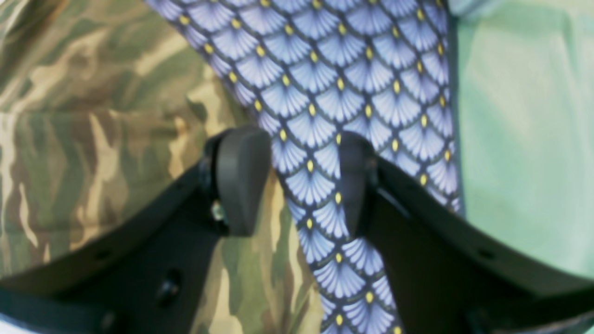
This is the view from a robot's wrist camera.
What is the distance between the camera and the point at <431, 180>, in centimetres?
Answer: 18.0 cm
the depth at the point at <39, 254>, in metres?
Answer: 0.163 m
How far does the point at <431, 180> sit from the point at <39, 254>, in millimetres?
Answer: 268 mm
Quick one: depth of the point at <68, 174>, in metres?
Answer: 0.168 m
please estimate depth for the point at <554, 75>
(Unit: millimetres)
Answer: 196 mm
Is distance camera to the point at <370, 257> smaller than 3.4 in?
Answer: nope
